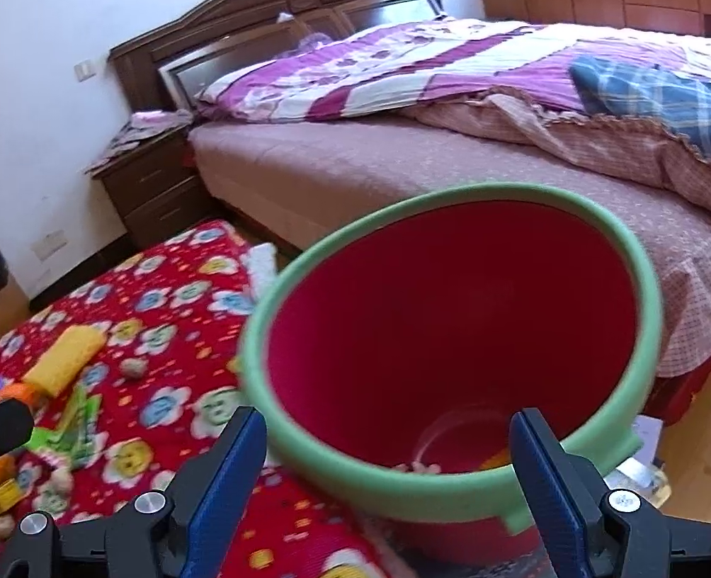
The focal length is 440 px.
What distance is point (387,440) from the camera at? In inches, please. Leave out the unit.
15.7

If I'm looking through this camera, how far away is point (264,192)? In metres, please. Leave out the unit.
1.237

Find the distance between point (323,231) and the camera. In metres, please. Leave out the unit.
1.041

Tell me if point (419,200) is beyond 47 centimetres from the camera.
No.

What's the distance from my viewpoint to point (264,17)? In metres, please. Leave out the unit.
1.935

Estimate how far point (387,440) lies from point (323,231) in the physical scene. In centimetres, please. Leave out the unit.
71.0

